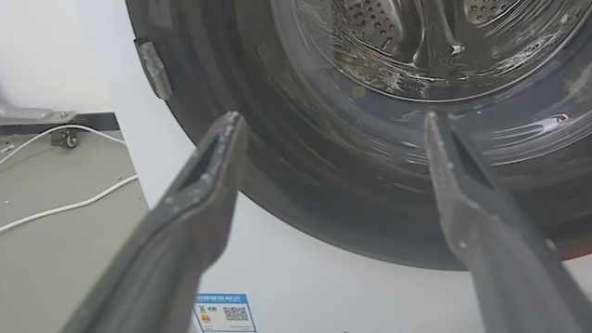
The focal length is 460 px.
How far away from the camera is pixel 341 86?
15.70 inches

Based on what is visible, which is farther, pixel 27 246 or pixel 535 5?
pixel 27 246

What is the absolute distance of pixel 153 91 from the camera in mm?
401

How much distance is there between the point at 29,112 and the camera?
1.183 metres

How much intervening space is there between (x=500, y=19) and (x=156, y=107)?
313mm

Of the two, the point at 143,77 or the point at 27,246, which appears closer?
the point at 143,77

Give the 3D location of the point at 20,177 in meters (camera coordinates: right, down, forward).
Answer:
(-0.617, 0.020, 1.111)

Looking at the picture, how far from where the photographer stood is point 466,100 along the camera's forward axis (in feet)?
1.380

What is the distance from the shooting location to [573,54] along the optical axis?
36.8 centimetres

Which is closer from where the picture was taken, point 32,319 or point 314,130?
point 314,130

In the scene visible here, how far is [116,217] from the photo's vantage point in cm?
95.1

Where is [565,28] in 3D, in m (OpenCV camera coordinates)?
(0.236, -0.119, 0.366)

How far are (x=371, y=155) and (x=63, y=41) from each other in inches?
36.15

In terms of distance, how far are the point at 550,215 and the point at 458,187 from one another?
1.182ft

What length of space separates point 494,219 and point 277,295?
0.511 m

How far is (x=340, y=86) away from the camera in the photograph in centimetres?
39.8

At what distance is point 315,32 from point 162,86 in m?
0.129

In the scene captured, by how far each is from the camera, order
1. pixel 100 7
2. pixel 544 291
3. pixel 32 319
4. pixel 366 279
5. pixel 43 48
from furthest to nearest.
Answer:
pixel 43 48, pixel 32 319, pixel 366 279, pixel 100 7, pixel 544 291

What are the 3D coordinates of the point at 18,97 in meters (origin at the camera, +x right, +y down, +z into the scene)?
(-0.674, -0.172, 1.172)

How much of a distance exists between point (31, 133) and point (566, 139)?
1261 mm

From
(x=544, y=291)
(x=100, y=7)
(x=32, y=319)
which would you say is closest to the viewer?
(x=544, y=291)

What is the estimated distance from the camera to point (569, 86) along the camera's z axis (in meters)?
0.369

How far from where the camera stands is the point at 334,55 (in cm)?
39.2
